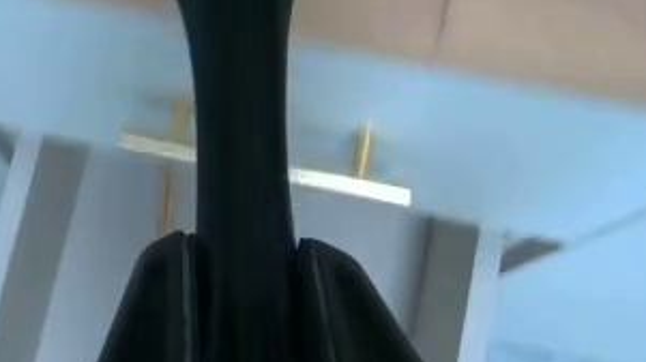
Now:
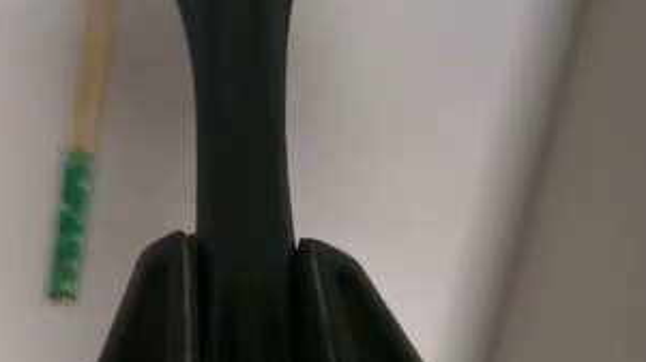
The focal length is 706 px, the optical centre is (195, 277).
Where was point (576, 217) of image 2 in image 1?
[428, 351]
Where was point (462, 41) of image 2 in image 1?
[380, 250]
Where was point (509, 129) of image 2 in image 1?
[409, 298]
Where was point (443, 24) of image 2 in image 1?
[368, 242]
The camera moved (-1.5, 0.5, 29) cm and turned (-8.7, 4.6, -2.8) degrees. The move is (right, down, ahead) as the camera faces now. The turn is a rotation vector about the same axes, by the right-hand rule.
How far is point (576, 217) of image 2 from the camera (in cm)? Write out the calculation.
Match in image 1: (428, 351)
Lens distortion: small
Without the rotation = (428, 351) rotated by (8.7, -4.6, 2.8) degrees = (364, 253)
Disparity in x = 364 - 576 = -212 px
Pixels from centre = 364 - 195 = 169 px
Depth = (focal length * move right - pixels from centre * move ahead) / disparity = (706 * (-1.5) - 169 * 29) / (-212) = (-1059 - 4901) / (-212) = -5960 / (-212) = 28.1 cm
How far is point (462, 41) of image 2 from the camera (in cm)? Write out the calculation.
Match in image 1: (380, 250)
Lens distortion: small
Without the rotation = (380, 250) rotated by (8.7, -4.6, 2.8) degrees = (327, 150)
Disparity in x = 327 - 462 = -135 px
Pixels from centre = 327 - 195 = 132 px
Depth = (focal length * move right - pixels from centre * move ahead) / disparity = (706 * (-1.5) - 132 * 29) / (-135) = (-1059 - 3828) / (-135) = -4887 / (-135) = 36.2 cm
